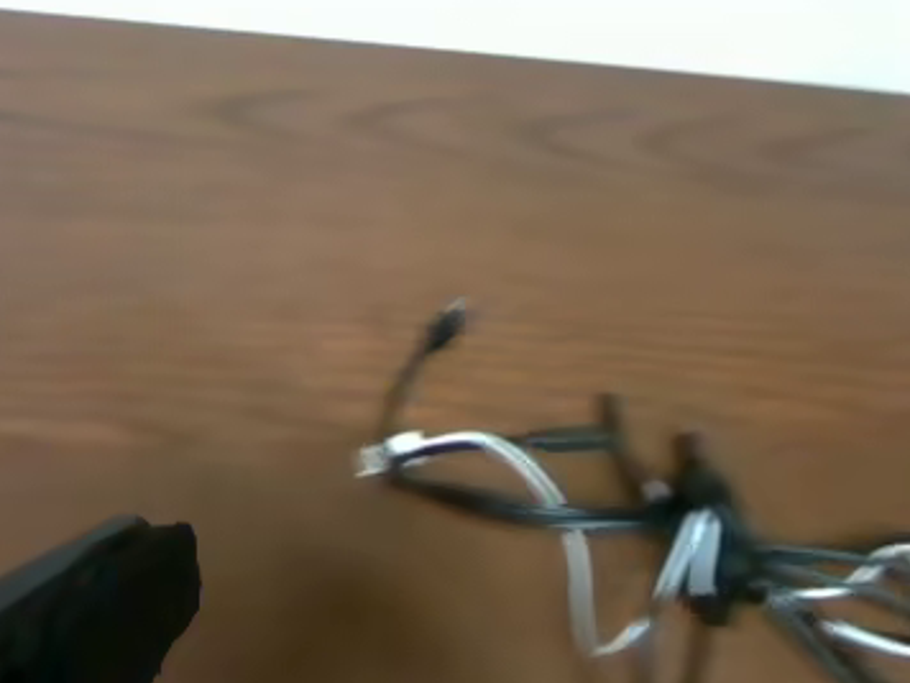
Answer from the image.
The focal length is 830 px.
The gripper is lined up with the dark knot at [727, 569] once it moves 2.2 in right and 6.4 in down.
The axial distance from the jaws to the dark knot at [727, 569] is 6.1 in.
